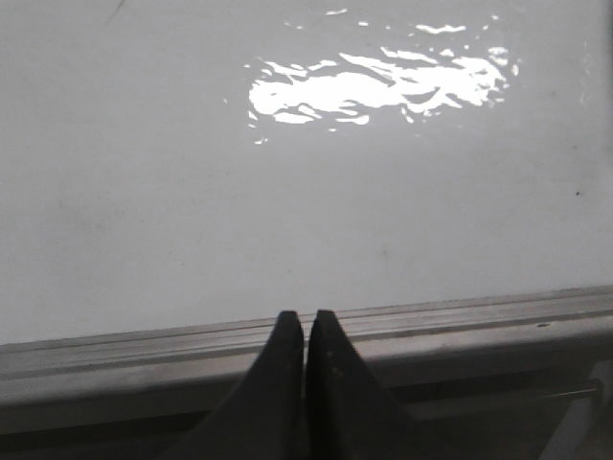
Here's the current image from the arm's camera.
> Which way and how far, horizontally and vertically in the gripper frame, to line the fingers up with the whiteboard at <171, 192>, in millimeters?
Left 46 millimeters; up 20 millimeters
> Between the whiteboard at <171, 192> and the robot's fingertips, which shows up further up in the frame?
The whiteboard at <171, 192>
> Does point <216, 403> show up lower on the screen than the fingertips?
Yes
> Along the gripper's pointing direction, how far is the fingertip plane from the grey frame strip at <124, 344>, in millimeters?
About 31 millimeters
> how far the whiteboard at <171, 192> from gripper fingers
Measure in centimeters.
About 7.8 centimeters
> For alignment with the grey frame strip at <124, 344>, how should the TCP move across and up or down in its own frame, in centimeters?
Left 5.8 centimeters; down 2.1 centimeters
